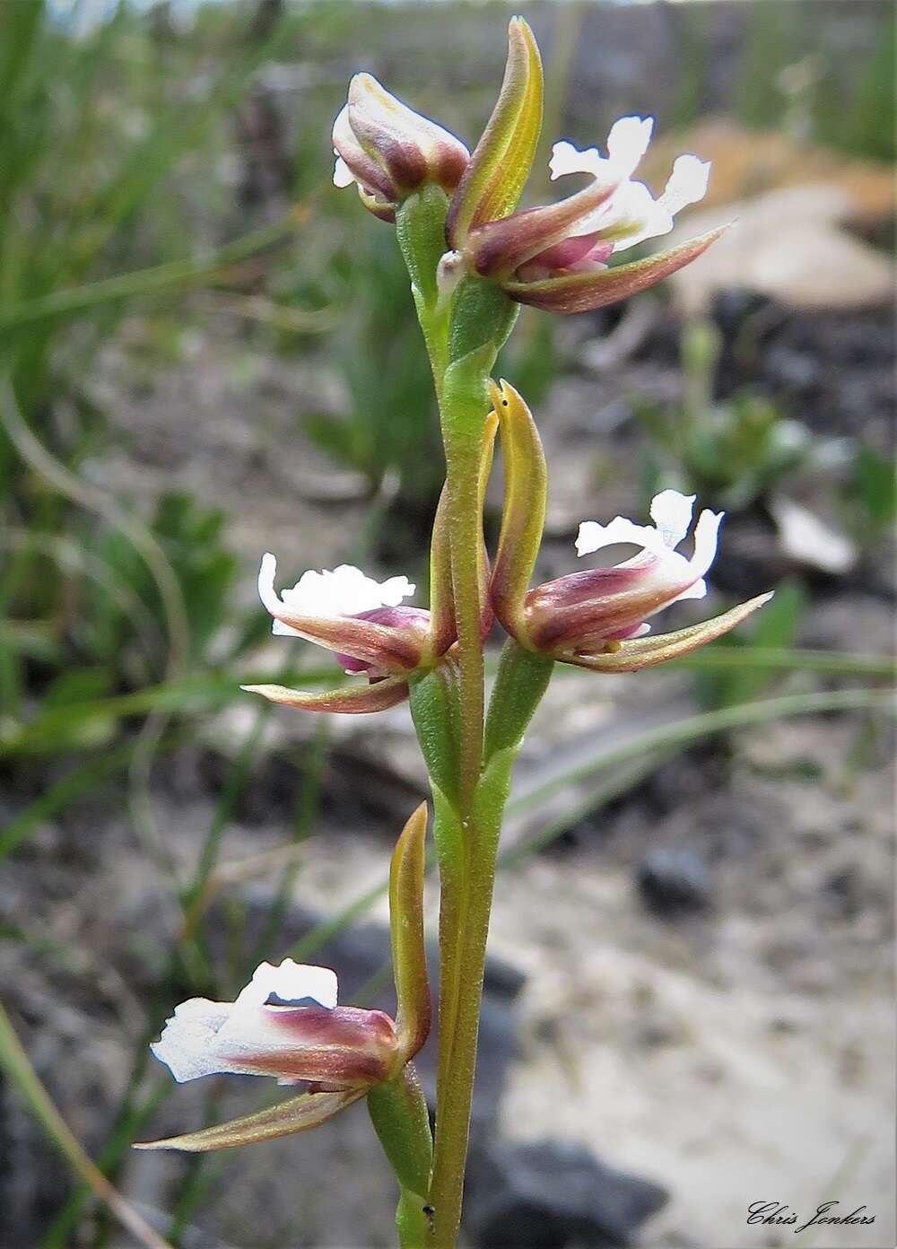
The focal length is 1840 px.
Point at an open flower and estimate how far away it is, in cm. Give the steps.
Pixel: (312, 1028)
Opposite edges: (140, 1148), (422, 938)
Size in the image = √((422 − 140)² + (1148 − 938)²) = 352 px
Real size ≈ 1.2 cm
Distance = focal length × real size ÷ size in the image = 1840 × 1.2 ÷ 352 = 6.3 cm
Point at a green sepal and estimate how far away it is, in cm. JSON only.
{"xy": [518, 509], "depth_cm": 6.4}
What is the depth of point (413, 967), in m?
0.063
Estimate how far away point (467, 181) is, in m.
0.060
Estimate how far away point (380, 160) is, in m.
0.061
